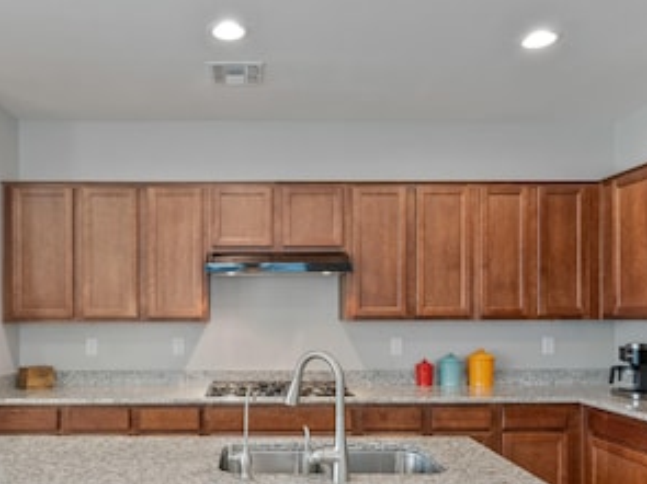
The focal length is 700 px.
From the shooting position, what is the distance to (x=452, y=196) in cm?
439

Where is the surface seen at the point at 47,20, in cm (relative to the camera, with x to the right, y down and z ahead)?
(-115, -91, 288)

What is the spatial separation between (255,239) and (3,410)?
1.74m

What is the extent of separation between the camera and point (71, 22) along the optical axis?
9.54 feet

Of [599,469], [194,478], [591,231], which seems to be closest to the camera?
[194,478]

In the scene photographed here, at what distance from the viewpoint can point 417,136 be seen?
463 cm

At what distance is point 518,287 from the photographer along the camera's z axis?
4370mm

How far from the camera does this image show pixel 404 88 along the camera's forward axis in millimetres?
3929

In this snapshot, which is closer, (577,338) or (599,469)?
(599,469)

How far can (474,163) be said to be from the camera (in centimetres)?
466

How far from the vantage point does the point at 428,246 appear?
434 cm

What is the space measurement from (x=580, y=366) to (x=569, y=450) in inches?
34.4

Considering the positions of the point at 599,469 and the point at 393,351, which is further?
the point at 393,351

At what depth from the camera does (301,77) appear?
366 cm

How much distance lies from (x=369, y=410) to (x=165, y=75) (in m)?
2.06

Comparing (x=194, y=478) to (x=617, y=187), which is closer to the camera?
(x=194, y=478)

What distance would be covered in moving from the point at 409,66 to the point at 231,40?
93 cm

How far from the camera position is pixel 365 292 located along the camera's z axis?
4.26 metres

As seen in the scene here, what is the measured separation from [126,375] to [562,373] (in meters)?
2.81

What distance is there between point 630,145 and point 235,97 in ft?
8.10

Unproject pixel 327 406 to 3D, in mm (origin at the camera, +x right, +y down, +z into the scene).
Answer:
(17, 919, 3821)

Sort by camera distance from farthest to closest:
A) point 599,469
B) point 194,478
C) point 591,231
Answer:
1. point 591,231
2. point 599,469
3. point 194,478

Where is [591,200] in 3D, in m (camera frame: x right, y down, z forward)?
(1.57, -0.22, 4.46)
